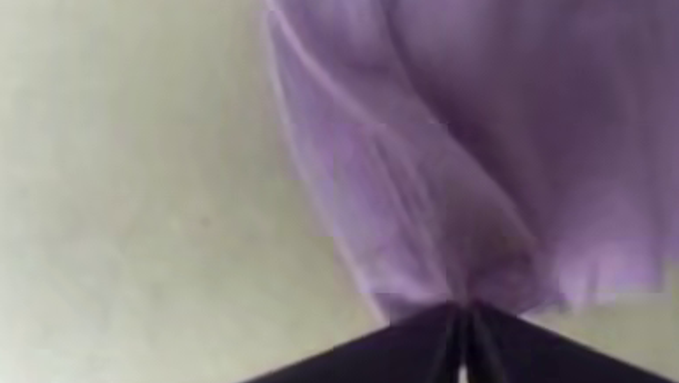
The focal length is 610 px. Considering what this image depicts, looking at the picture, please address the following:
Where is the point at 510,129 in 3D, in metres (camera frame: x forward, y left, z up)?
(0.134, -0.039, 0.014)

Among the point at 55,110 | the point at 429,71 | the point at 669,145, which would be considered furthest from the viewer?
the point at 669,145

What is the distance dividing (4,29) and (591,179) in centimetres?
13.8

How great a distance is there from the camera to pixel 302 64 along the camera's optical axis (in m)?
0.12

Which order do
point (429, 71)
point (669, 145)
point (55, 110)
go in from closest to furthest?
point (55, 110) < point (429, 71) < point (669, 145)

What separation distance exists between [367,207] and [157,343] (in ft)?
0.16

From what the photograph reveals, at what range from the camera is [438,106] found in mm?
126

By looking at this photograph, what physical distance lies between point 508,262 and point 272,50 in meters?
0.07

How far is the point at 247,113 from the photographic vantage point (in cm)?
11.8

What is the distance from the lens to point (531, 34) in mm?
137

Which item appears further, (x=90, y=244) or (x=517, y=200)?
(x=517, y=200)

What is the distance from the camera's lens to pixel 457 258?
0.411 ft

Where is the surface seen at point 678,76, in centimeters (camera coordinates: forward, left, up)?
(15.7, -9.9, 3.4)

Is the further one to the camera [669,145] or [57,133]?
[669,145]

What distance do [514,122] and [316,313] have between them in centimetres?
6.2

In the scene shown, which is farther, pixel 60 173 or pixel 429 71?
pixel 429 71

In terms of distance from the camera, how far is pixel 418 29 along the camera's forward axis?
124 millimetres

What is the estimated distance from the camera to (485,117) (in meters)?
0.13

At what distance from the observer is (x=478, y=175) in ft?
0.42

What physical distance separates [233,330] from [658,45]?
0.14 meters

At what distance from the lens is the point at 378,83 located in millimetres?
120

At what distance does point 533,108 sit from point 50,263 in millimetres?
110

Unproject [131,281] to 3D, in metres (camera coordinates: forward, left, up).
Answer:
(0.111, 0.040, -0.017)
